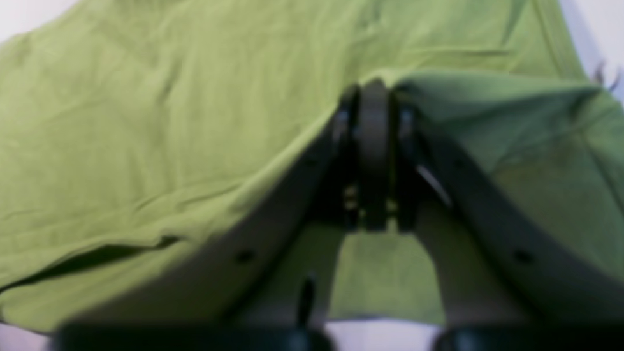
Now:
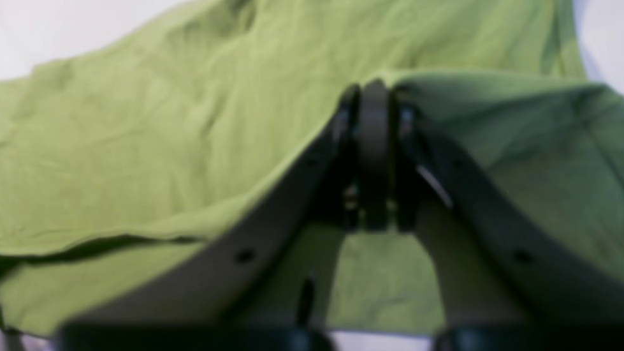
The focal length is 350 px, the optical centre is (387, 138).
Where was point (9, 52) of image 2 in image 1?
out of view
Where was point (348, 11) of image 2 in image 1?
out of view
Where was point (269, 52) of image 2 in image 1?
[225, 9]
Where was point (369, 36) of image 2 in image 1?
out of view
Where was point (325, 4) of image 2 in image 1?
out of view
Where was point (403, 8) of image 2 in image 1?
out of view
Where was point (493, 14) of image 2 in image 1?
out of view
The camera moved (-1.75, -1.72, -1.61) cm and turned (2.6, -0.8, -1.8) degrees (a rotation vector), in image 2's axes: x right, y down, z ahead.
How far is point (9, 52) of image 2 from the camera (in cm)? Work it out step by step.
Same point in image 1: out of view, so can't triangulate
Depth ~ 42.1 cm
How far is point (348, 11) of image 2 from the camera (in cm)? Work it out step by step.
Same point in image 1: out of view, so can't triangulate
Depth ~ 23.9 cm
